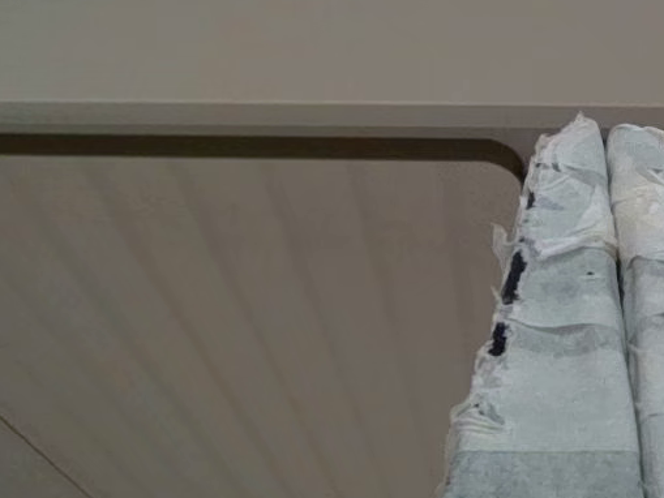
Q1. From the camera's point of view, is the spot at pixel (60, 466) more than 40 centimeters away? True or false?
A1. True.

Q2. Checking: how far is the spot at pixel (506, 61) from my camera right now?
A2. About 39.6 centimeters.

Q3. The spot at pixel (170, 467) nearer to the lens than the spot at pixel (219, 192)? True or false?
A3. False.

